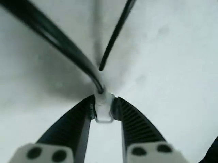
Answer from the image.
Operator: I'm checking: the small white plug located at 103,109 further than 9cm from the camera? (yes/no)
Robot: yes
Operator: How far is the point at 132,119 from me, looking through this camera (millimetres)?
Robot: 102
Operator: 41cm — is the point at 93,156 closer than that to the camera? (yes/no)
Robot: yes
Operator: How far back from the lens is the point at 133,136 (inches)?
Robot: 3.4
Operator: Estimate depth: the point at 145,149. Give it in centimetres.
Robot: 7.5
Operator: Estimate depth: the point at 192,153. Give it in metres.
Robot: 0.397
